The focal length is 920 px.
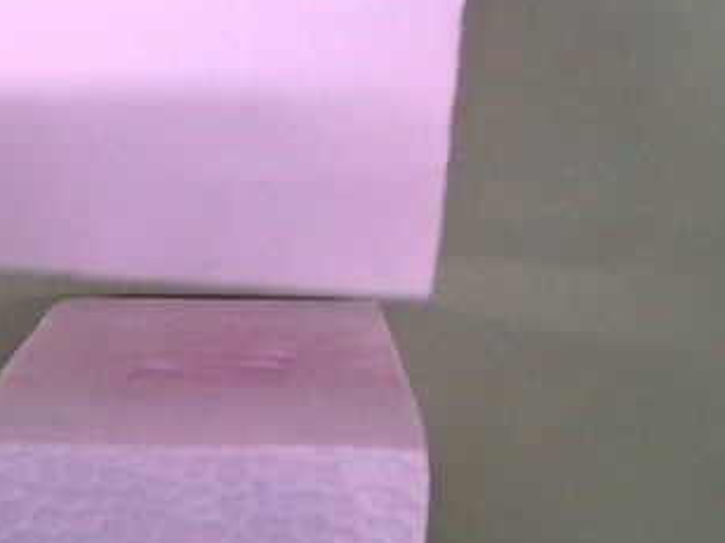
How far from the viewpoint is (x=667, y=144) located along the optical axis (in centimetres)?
17.2

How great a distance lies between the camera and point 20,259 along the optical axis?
0.109m

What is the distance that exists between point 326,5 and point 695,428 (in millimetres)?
131

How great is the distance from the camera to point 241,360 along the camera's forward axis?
142 millimetres

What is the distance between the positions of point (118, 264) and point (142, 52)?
0.026m

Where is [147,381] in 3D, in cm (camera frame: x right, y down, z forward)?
(-3.1, 1.6, 13.0)

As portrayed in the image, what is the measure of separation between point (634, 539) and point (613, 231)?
0.231 feet

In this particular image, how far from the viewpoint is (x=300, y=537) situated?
0.114m

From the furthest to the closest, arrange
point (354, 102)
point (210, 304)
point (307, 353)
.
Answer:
point (210, 304) > point (307, 353) > point (354, 102)

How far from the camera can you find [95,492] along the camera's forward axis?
0.109 m

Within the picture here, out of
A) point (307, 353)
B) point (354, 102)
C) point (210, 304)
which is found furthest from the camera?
point (210, 304)

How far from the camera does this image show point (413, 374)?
0.185 m

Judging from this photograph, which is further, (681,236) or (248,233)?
(681,236)

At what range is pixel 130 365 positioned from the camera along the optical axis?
13.8cm

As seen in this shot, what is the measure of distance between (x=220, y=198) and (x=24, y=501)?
0.044m

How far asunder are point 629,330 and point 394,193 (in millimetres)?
91

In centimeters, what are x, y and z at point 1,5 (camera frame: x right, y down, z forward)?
(-4.2, -3.1, 10.0)

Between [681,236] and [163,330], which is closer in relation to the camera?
[163,330]

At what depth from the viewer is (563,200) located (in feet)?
0.572

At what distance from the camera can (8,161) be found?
0.347 feet

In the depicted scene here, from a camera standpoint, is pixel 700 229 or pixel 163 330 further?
pixel 700 229

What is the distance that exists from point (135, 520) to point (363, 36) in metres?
0.064

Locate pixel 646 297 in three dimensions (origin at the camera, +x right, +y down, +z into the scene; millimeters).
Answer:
(54, 5, 183)
